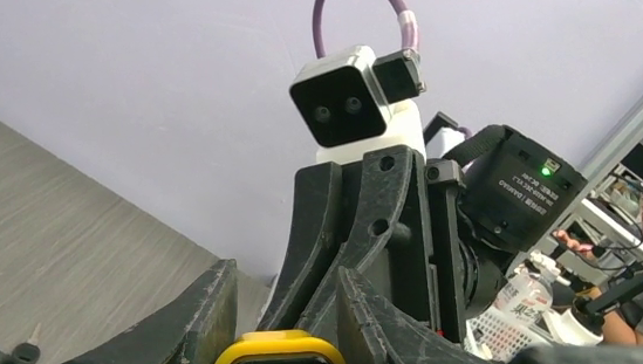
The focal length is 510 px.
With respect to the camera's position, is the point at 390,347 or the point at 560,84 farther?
the point at 560,84

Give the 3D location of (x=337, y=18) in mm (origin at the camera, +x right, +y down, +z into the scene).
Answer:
(23, -237, 751)

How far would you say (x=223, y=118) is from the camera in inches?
32.05

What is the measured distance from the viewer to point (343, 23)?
752 millimetres

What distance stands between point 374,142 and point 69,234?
59.9cm

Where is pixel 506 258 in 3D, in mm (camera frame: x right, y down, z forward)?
(109, 45, 301)

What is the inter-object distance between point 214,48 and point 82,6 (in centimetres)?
22.0

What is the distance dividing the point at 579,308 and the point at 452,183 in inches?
53.95

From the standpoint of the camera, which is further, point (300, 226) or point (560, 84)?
point (560, 84)

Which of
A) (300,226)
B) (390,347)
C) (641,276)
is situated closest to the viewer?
(390,347)

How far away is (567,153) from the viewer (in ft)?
2.546

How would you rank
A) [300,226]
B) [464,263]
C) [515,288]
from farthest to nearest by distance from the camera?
[515,288]
[464,263]
[300,226]

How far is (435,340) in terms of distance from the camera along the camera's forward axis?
9.0cm

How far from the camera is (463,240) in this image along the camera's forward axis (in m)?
0.285

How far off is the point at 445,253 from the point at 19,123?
33.77 inches

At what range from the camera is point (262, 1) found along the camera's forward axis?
0.754m

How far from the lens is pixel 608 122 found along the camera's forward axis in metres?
0.756

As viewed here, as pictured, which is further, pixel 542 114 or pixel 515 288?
pixel 515 288

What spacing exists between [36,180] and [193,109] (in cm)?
26.7

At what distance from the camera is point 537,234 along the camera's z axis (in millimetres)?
279

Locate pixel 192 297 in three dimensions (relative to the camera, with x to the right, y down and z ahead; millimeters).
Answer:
(-29, 26, 112)

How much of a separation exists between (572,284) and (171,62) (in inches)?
41.52

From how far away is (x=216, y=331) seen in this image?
0.359ft
